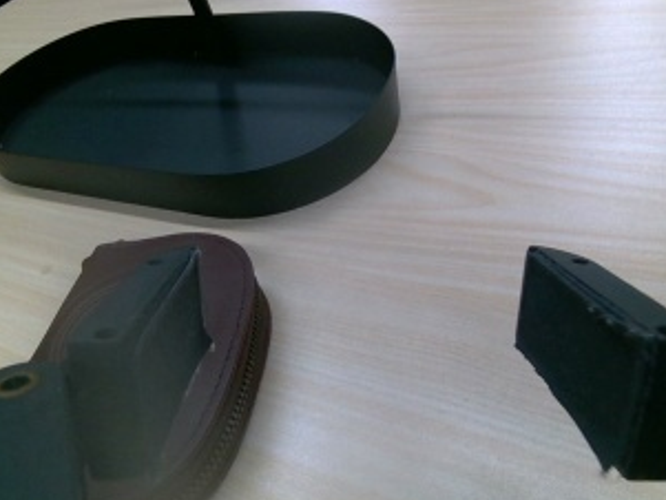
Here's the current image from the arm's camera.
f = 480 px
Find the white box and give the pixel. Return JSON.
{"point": null}
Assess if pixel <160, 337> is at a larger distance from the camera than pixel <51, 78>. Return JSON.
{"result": false}
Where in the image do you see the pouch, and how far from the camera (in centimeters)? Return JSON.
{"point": [229, 290], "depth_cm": 17.7}
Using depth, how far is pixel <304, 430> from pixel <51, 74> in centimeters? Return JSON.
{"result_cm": 35.4}
